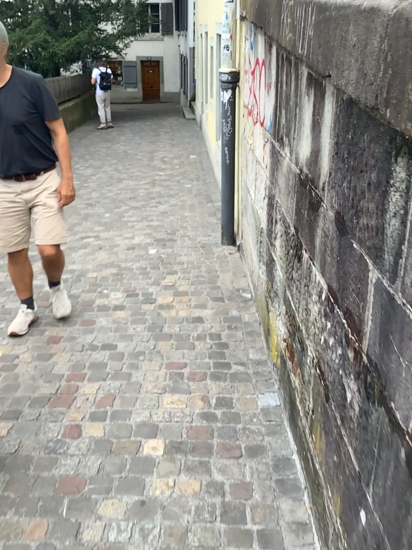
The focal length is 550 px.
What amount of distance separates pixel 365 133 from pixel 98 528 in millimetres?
1447

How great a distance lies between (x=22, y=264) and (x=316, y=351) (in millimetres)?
1884

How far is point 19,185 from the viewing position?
2.81 m

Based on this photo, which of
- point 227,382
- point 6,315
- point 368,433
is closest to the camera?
point 368,433

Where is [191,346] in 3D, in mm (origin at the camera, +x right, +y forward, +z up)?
(-79, 2936, -379)

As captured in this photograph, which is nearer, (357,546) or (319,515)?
(357,546)

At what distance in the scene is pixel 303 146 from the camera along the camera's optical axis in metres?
1.81

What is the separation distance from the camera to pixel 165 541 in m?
1.74

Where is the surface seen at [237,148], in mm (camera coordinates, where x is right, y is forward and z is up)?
(245, 4269, 985)

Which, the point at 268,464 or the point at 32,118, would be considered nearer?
the point at 268,464

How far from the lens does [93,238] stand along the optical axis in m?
4.82

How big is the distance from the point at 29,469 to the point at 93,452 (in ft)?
0.79

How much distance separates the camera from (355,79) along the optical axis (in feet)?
3.26

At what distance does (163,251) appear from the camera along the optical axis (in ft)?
14.5

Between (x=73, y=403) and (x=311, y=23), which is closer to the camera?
(x=311, y=23)

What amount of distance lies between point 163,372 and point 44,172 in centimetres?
119

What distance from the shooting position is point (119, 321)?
3.25 metres

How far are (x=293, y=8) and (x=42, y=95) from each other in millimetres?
1614

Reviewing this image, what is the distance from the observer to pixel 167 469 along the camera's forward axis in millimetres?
2042

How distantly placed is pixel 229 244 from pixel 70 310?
1662 millimetres

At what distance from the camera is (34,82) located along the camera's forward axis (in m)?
2.72

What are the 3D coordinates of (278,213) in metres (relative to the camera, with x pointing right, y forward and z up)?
(0.31, 2.38, 0.27)

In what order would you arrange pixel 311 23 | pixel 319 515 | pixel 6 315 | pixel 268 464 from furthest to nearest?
pixel 6 315 → pixel 268 464 → pixel 319 515 → pixel 311 23
